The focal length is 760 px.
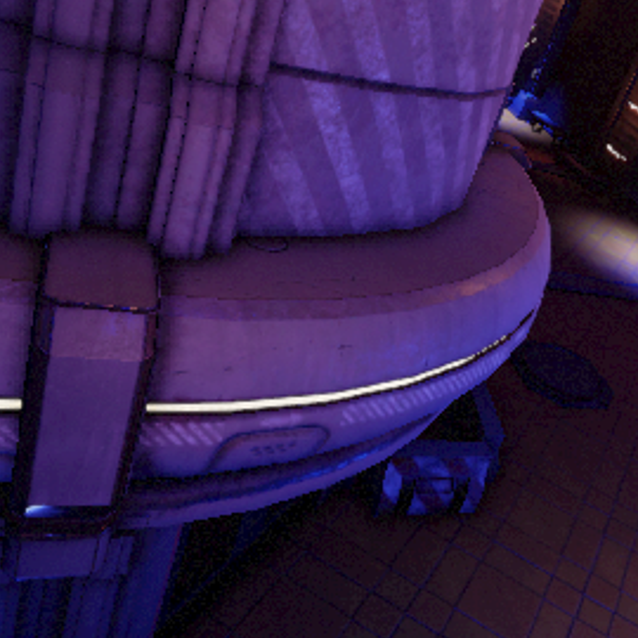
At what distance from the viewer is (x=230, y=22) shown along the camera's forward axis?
12.1ft

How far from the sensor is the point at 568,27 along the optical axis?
1199 inches

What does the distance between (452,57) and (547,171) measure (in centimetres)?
2219

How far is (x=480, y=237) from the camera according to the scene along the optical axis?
5.61 metres

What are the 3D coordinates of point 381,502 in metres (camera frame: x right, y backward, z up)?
(0.84, -9.47, -2.25)

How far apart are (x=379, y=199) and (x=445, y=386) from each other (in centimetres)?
130

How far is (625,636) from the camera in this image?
346 inches

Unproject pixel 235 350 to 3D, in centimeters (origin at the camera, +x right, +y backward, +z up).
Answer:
(-37, -391, -15)

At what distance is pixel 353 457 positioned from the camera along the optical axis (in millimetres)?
5442

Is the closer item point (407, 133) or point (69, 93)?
point (69, 93)

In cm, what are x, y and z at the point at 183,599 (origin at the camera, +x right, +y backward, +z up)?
(-115, -742, -254)

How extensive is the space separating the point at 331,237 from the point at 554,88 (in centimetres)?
2987

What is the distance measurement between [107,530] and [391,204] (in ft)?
8.37

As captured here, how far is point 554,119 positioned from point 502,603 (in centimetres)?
2652

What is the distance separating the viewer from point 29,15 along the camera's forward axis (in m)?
3.67

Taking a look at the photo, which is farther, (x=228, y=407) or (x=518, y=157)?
(x=518, y=157)

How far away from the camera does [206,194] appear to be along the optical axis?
13.2 feet

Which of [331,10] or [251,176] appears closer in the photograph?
[331,10]

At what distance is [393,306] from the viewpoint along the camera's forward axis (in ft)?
14.5

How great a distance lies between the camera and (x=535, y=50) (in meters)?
32.0

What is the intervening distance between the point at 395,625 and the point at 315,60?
6.36m

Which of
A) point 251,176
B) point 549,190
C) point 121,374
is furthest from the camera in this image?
point 549,190

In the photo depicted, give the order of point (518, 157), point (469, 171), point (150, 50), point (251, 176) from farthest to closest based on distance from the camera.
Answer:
point (518, 157) → point (469, 171) → point (251, 176) → point (150, 50)
